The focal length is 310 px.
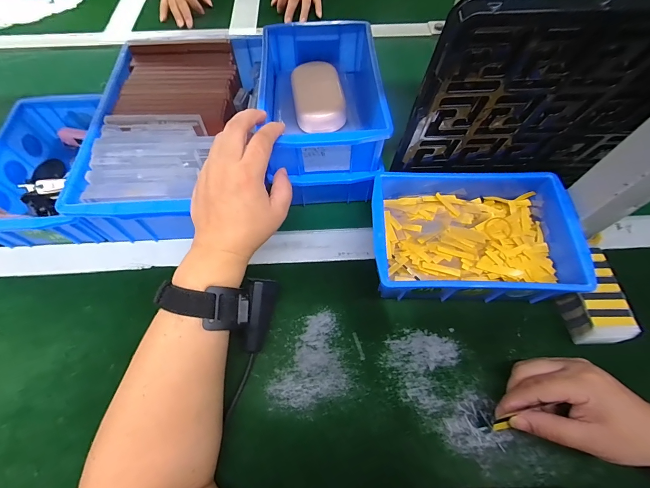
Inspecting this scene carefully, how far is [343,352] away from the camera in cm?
31.7

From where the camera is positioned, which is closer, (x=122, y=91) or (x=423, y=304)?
(x=423, y=304)

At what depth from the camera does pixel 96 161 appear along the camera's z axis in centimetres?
33.8

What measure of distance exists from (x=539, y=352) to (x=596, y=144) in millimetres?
215

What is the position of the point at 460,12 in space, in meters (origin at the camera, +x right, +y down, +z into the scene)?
(0.082, -0.139, 0.186)

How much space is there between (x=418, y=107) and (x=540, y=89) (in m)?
0.091

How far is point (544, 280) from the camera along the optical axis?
30.9 cm

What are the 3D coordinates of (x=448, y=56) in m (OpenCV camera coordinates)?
(0.083, -0.126, 0.209)

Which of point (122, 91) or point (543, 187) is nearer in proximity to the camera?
point (543, 187)

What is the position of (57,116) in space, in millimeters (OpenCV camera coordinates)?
(-367, -174, 425)

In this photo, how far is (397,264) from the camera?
32.9cm

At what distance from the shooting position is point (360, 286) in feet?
1.153

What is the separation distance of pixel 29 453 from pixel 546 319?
0.518 meters

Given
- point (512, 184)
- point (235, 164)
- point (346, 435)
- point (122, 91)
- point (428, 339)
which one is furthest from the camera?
point (122, 91)

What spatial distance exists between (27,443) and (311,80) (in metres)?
0.465

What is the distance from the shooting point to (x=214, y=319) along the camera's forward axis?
0.250m

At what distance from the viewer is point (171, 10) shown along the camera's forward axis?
58.0 centimetres

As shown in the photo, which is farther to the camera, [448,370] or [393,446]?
[448,370]

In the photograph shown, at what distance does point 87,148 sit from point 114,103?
3.14 inches

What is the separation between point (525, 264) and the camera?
31.7 cm

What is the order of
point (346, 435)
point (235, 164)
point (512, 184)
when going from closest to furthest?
point (235, 164)
point (346, 435)
point (512, 184)

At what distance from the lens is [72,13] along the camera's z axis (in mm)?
608

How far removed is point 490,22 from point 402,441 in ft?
1.073
